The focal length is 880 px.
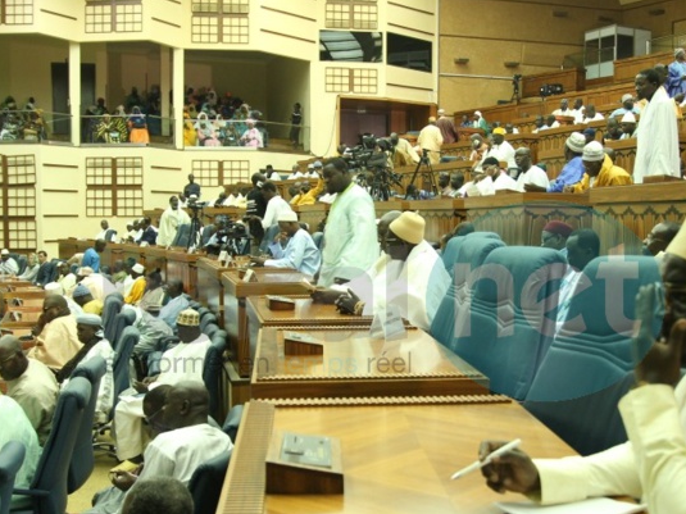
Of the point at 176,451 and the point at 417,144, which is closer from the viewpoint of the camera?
the point at 176,451

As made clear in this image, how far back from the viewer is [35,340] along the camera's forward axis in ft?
25.5

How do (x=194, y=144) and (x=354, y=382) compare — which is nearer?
(x=354, y=382)

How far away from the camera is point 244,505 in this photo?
1691 millimetres

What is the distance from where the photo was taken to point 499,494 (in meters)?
1.75

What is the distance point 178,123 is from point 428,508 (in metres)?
19.3

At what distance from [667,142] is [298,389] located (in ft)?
17.8

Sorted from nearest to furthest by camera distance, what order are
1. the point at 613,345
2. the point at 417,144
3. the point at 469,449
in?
the point at 469,449 → the point at 613,345 → the point at 417,144

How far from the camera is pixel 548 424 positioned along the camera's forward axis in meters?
2.79

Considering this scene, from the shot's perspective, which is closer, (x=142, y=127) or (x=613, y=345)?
(x=613, y=345)

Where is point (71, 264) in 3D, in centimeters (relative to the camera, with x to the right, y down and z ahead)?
(-428, 13, 1419)

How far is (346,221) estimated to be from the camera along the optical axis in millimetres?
6328

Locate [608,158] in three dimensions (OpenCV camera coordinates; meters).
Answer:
(2.43, -0.90, 8.03)

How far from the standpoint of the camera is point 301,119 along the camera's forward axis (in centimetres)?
2187

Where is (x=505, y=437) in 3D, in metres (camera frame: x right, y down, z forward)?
(0.39, 0.43, 2.09)

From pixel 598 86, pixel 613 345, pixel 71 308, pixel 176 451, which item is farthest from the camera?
pixel 598 86

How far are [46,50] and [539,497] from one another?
2267cm

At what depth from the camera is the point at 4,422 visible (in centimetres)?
425

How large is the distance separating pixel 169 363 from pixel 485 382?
3.66 metres

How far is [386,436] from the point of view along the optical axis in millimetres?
2150

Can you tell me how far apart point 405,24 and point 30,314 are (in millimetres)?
15238

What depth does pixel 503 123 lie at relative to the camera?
69.0 feet

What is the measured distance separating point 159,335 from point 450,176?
17.4ft
